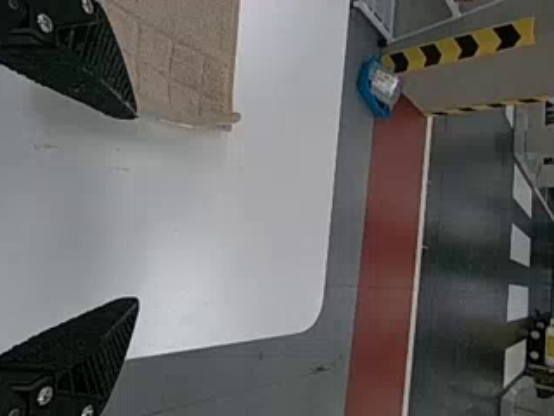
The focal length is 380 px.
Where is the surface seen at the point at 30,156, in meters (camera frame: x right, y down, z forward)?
(-0.150, -0.031, 0.230)

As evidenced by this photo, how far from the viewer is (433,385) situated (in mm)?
3131

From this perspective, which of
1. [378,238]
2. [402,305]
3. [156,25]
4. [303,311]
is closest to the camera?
[156,25]

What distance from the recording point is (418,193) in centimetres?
280.0

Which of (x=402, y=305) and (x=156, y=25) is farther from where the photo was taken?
(x=402, y=305)

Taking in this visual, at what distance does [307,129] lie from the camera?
17.20 inches

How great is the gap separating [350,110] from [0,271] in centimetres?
198.3

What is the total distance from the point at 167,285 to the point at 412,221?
2659 mm

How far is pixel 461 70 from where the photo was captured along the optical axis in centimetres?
218.5

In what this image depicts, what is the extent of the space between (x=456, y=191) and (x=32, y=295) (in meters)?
3.76

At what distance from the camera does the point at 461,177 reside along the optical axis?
11.916 feet

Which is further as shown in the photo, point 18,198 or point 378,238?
point 378,238

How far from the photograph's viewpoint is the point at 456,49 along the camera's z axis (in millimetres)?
2029

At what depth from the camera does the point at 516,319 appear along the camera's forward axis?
6250mm

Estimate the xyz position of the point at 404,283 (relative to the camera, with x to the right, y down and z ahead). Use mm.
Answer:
(894, 529, 2620)

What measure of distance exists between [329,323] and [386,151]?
113.5 centimetres

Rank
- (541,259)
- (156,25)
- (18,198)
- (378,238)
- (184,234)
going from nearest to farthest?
(18,198)
(156,25)
(184,234)
(378,238)
(541,259)

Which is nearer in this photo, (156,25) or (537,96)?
(156,25)

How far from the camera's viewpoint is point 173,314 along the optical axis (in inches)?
12.09

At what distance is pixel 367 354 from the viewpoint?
7.352 ft

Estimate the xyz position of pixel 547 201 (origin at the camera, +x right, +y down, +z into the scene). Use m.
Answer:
(6.377, -0.142, 8.645)

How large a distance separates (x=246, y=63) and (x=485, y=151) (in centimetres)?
478.0

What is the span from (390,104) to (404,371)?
186.0 centimetres
